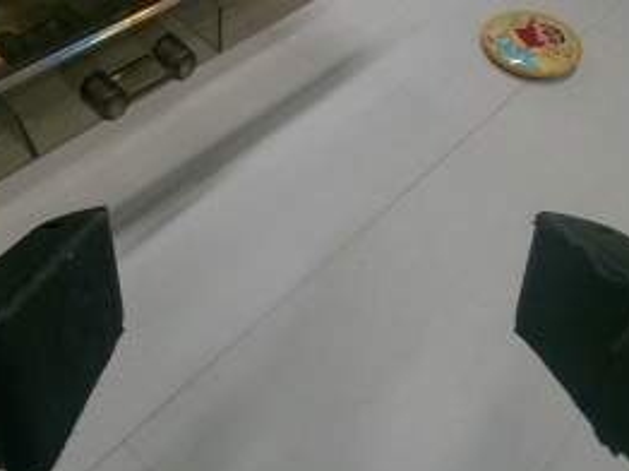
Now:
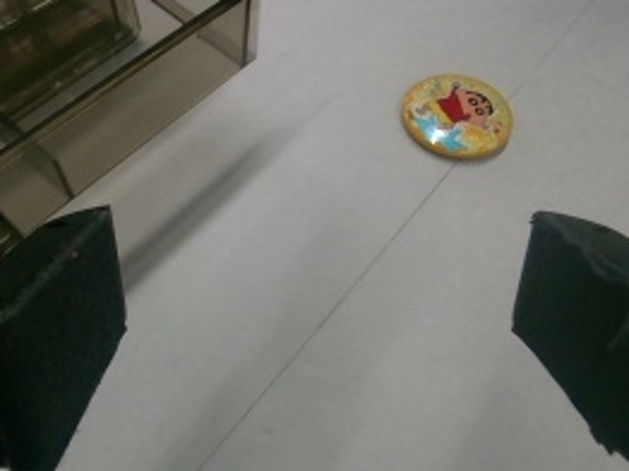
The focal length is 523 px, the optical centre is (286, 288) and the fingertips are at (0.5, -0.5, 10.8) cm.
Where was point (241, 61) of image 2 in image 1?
out of view
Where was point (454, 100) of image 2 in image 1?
[530, 30]
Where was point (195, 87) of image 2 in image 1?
out of view
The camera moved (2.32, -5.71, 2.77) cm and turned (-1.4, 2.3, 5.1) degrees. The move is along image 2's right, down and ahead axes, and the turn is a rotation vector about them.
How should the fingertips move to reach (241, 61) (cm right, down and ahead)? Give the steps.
Same point in image 1: out of view, so can't triangulate
Estimated depth ≈ 17.0 cm
Right of the camera = (x − centre x) × depth ÷ focal length = (241 − 286) × 17.0 ÷ 523 = -1.5 cm
Down from the camera = (y − centre y) × depth ÷ focal length = (61 − 288) × 17.0 ÷ 523 = -7.4 cm
Offset = (right, down, depth) − fingertips = (-1.5, -7.4, 17.0) − (0.5, -0.5, 10.8) = (-2.0, -6.9, 6.2) cm
Between the fingers? no
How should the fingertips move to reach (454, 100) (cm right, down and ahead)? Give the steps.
Same point in image 1: (530, 30)
Lens distortion: small
Without the rotation = (530, 30) rotated by (1.4, -2.3, -5.1) degrees = (484, -1)
Shift in y = -1 − 100 = -101 px
Pixels from centre = -1 − 288 = -289 px
Depth = (focal length × move down − pixels from centre × move ahead) ÷ shift = (523 × (-5.71) − (-289) × 2.77) ÷ (-101) = (-2986.33 − (-800.53)) ÷ (-101) = -2185.8 ÷ (-101) = 21.6 cm
Right of the camera = (x − centre x) × depth ÷ focal length = (454 − 286) × 21.6 ÷ 523 = 6.9 cm
Down from the camera = (y − centre y) × depth ÷ focal length = (100 − 288) × 21.6 ÷ 523 = -7.8 cm
Offset = (right, down, depth) − fingertips = (6.9, -7.8, 21.6) − (0.5, -0.5, 10.8) = (6.4, -7.3, 10.8) cm
Between the fingers? no
